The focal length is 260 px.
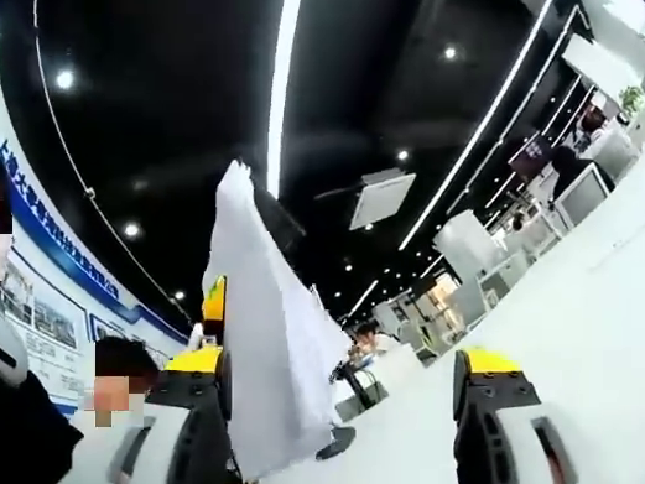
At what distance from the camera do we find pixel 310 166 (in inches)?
116.78

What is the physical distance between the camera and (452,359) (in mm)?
507

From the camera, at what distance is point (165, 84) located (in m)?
1.44

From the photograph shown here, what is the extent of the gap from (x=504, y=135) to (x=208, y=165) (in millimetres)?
5425

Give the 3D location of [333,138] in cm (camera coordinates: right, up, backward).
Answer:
(11.3, 116.4, -275.9)

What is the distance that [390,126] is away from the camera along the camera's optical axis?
294.8 cm

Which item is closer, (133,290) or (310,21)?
(310,21)

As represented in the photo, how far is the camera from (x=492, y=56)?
2.36 metres

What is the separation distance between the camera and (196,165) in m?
2.23

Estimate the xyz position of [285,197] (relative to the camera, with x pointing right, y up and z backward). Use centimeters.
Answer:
(-46.6, 55.2, -319.6)

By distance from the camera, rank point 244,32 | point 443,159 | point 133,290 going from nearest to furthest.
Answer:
point 244,32 → point 133,290 → point 443,159

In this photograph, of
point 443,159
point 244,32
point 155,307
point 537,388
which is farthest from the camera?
point 443,159

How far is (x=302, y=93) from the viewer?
7.035 ft

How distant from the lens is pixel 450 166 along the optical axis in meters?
4.22

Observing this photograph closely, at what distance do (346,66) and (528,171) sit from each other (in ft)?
7.29

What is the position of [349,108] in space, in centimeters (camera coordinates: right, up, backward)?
(27.0, 141.9, -250.1)

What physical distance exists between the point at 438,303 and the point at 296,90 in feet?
15.05

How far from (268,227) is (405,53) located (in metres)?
2.50

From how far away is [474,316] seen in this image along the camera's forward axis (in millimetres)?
2051

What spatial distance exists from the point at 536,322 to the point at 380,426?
317 millimetres

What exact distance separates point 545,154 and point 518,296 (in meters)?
2.56
